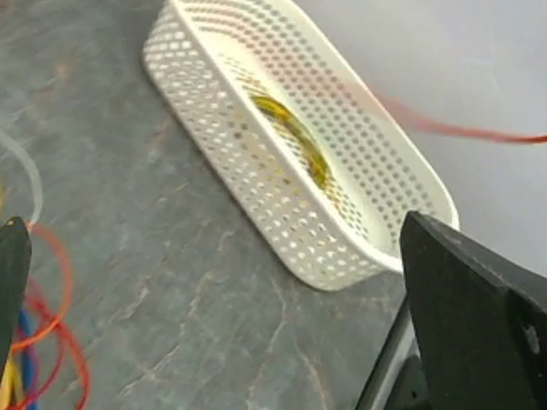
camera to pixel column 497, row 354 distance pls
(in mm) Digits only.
103

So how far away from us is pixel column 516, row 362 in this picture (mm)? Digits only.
98

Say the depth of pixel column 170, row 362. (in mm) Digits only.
440

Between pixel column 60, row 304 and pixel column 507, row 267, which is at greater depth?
pixel column 60, row 304

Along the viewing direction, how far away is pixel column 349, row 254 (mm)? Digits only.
535

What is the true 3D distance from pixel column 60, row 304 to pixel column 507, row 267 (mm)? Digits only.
343

